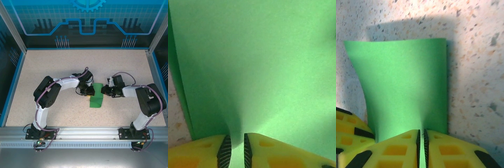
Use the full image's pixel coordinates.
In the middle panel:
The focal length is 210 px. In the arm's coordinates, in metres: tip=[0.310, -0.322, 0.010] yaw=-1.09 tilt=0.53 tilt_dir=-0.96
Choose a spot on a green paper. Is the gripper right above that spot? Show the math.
Green paper: pixel (273, 36)
Where the gripper would land: (234, 142)
Error right in the picture ≈ 0.016 m
Error up in the picture ≈ 0.047 m
Picture right, in the arm's axes = (cos(yaw), sin(yaw)) = (cos(-1.09), sin(-1.09)) = (0.462, -0.887)
Picture up, in the arm's axes = (-sin(yaw), cos(yaw)) = (0.887, 0.462)
Move = error right * picture right + error up * picture up = 0.016 * (0.462, -0.887) + 0.047 * (0.887, 0.462) = (0.049, 0.008) m
Target = tip + move = (0.310, -0.322) + (0.049, 0.008) = (0.359, -0.314) m
Length of the move = sqrt(0.049^2 + 0.008^2) = 0.050 m
Lined up (within 0.02 m)? 0.050 >= 0.02, so no
